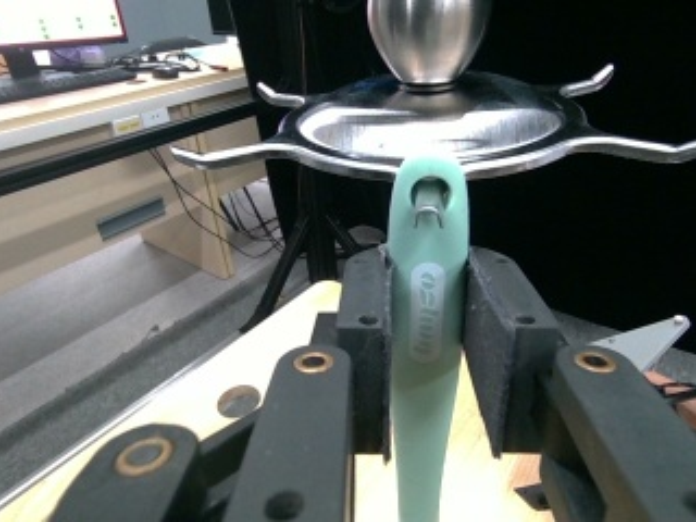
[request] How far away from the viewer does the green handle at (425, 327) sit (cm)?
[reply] 11.0 cm
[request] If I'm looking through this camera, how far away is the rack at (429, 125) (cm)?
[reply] 9.5 cm
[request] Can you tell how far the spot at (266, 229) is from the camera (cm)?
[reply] 212.5 cm
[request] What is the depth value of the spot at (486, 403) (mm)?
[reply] 88 mm
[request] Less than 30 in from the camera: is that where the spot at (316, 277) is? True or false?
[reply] false
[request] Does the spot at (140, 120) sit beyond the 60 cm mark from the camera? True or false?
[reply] true
